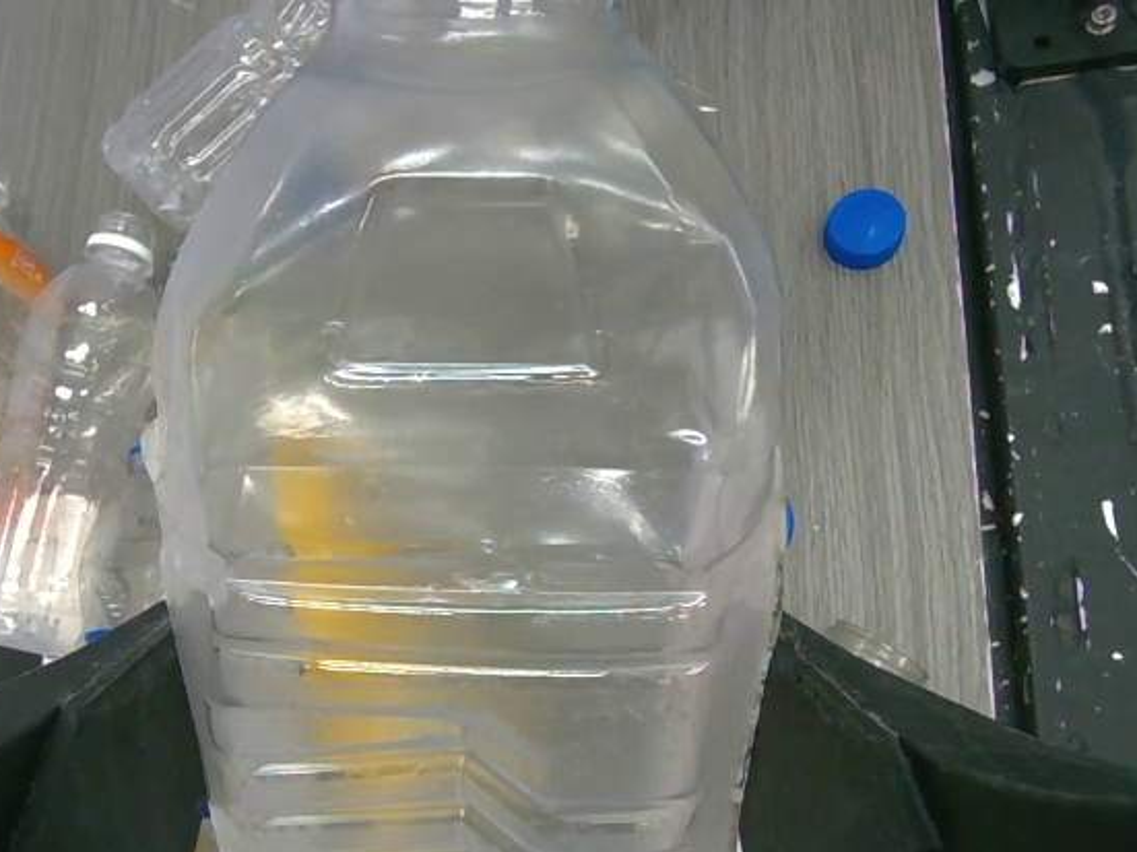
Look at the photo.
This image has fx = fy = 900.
If the wrist camera were aimed at the bottle seen at 21,588, which way should it pan to aim at the blue cap seen at 865,221, right or left?
right

If a gripper can open just wide enough to grasp the bottle seen at 21,588, can it open wide enough to grasp the blue cap seen at 865,221?
yes

Assuming grippers parked at each side edge of the image and the closer one picks things up, will the right gripper pick up the blue cap seen at 865,221?
yes

Hooking the bottle seen at 21,588 and towing it rightward across the picture would take it which way, toward the centre or away from the centre?
toward the centre

